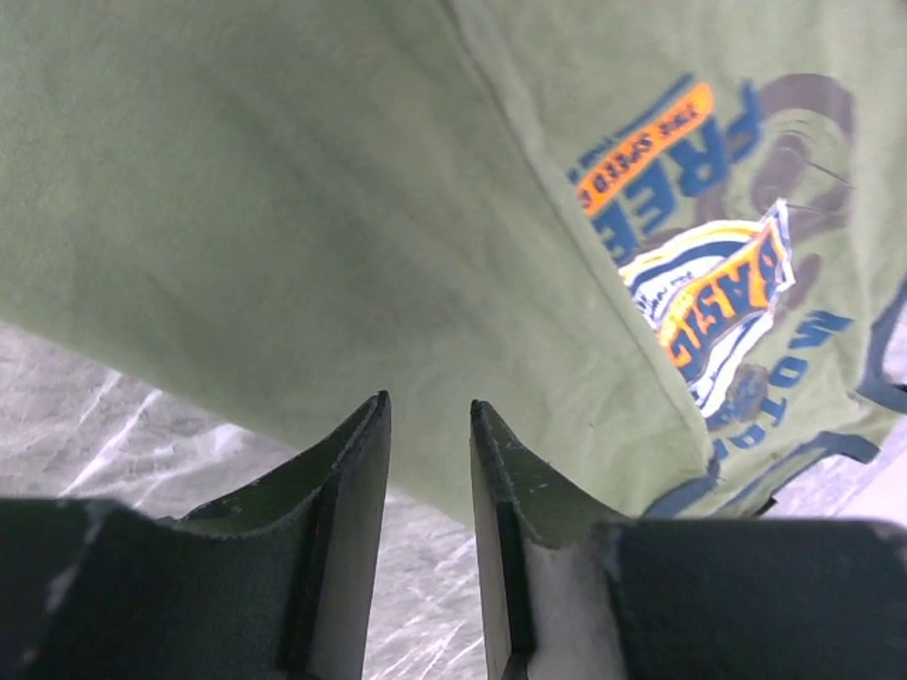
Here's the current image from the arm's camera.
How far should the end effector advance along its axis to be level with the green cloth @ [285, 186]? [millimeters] ~36 mm
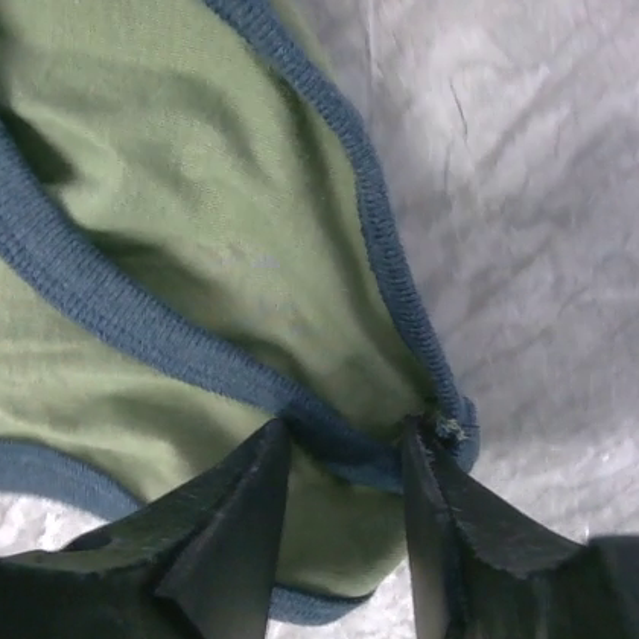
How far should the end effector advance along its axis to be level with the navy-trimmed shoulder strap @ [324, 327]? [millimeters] ~11 mm
